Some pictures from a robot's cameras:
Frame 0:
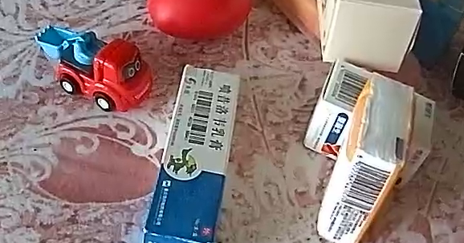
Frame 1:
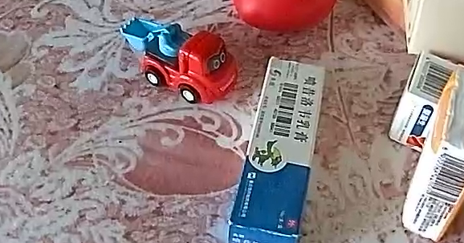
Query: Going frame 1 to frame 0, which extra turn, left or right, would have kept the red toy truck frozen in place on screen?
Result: left
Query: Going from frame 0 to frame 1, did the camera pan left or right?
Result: left
